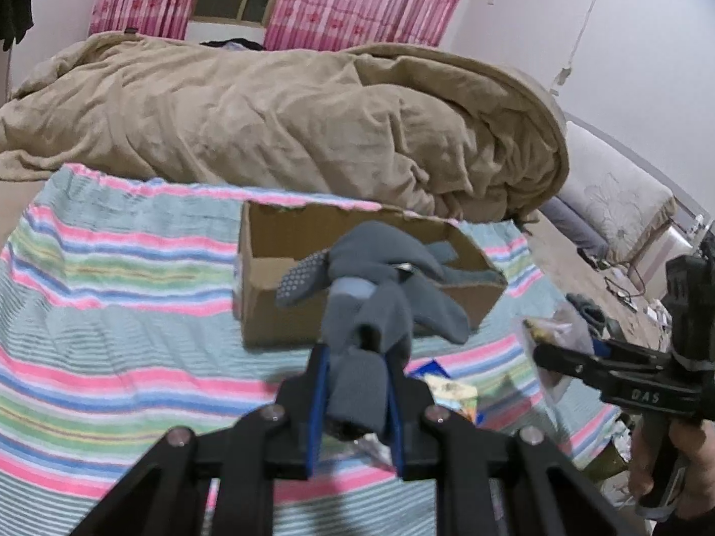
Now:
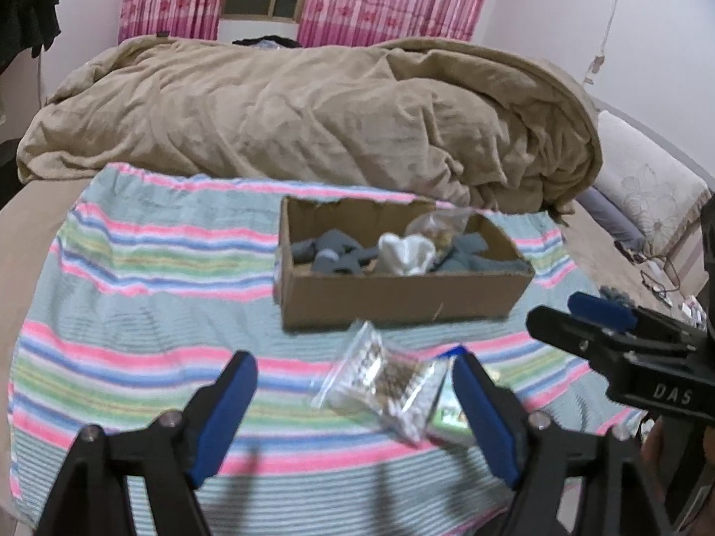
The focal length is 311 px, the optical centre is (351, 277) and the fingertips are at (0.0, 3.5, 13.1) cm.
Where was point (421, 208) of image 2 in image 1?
[389, 216]
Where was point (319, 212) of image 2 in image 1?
[282, 219]
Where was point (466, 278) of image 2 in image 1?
[439, 290]
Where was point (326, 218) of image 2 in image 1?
[289, 225]
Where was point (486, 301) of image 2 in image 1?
[458, 314]
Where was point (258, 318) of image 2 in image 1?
[217, 334]
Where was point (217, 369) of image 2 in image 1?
[175, 393]
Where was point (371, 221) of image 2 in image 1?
[336, 229]
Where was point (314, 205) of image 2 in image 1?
[277, 211]
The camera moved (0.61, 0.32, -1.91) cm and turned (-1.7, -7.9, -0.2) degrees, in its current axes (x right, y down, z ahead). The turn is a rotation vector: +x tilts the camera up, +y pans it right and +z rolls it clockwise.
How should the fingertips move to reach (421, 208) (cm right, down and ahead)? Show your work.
Same point in image 1: (389, 216)
Lens distortion: too large to triangulate
Estimated depth ≈ 35.2 cm
Right of the camera ≈ 8.2 cm
Down from the camera ≈ -8.1 cm
Offset = (right, down, depth) - fingertips = (8.2, -8.1, 35.2) - (0.0, 3.5, 13.1) = (8.2, -11.6, 22.1) cm
Would closing now pinch that exact spot? no
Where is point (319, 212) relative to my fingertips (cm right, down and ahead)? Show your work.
Same point in image 1: (282, 219)
Lens distortion: small
Without the rotation = (282, 219) rotated by (1.7, 7.9, 0.2) degrees = (326, 211)
Parallax in x = 326 - 319 = 7 px, too small to triangulate
Estimated depth ≈ 32.6 cm
Right of the camera ≈ -3.5 cm
Down from the camera ≈ -6.9 cm
Offset = (right, down, depth) - fingertips = (-3.5, -6.9, 32.6) - (0.0, 3.5, 13.1) = (-3.5, -10.4, 19.5) cm
Would closing now pinch that exact spot? no
